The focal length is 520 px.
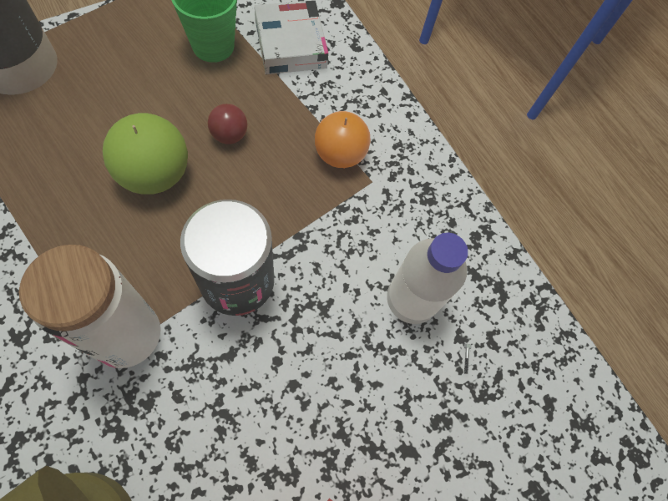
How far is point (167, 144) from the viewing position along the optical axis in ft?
1.656

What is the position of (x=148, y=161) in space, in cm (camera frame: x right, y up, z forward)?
(-17.6, 8.4, 49.6)

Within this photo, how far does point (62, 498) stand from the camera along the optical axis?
0.344m

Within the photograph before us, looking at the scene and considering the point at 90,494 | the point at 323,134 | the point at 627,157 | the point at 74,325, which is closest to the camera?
the point at 74,325

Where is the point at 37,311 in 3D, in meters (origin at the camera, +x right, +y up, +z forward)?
(-0.198, -0.041, 0.349)

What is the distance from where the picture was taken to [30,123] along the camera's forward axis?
57.6cm

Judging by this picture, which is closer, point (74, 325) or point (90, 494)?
point (74, 325)

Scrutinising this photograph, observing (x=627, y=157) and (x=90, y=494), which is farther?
(x=627, y=157)

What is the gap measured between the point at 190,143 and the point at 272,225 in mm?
137

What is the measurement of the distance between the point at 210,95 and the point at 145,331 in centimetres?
29.8

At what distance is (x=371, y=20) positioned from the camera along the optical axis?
1541 mm

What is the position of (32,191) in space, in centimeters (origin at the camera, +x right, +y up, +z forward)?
(-31.5, 6.1, 54.5)

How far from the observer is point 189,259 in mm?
417

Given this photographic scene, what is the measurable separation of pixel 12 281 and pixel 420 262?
0.392 metres

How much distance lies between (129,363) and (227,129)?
10.04 inches

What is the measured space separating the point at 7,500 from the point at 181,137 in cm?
34.1

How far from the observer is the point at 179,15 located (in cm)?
56.5

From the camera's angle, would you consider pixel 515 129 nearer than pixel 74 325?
No

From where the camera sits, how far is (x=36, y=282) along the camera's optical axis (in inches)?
14.02

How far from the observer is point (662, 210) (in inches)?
54.15

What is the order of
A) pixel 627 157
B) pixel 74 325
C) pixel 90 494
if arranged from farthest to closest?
pixel 627 157 > pixel 90 494 > pixel 74 325

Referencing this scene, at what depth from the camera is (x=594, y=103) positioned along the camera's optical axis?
1.493m

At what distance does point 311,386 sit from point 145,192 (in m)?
0.252
